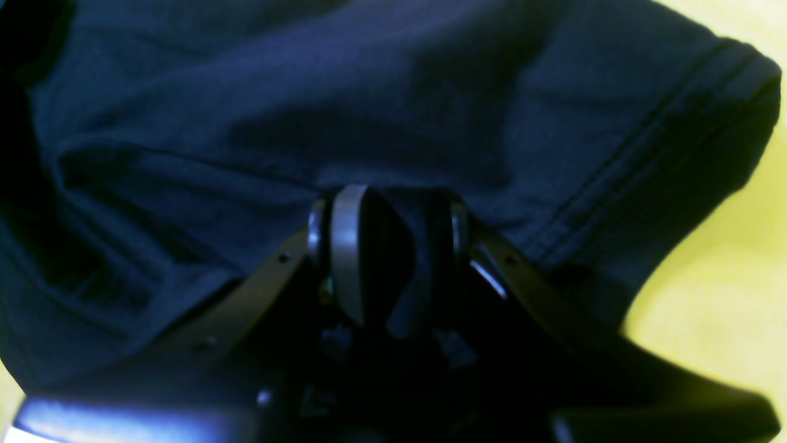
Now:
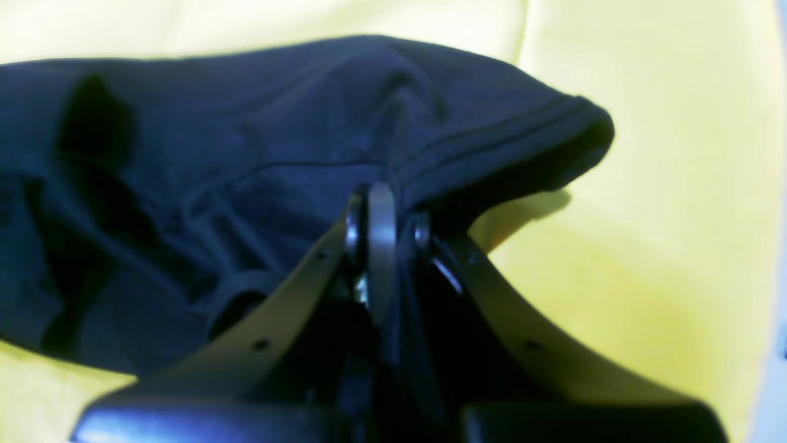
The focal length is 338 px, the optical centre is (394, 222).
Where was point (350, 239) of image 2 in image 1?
on the gripper
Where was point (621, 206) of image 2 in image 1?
out of view
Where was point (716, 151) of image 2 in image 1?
out of view
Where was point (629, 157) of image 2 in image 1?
out of view
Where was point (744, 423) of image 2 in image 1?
out of view
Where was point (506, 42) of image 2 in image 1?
out of view
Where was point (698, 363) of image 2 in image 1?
out of view
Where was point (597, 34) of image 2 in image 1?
out of view
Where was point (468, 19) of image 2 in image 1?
out of view
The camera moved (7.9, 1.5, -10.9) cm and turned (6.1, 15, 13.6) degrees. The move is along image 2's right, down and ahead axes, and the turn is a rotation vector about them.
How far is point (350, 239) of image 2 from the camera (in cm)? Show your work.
Match in image 1: it moves with the camera, so can't triangulate
Estimated depth ~ 9.2 cm
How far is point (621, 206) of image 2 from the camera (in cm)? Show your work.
Match in image 1: out of view, so can't triangulate
Estimated depth ~ 23.4 cm
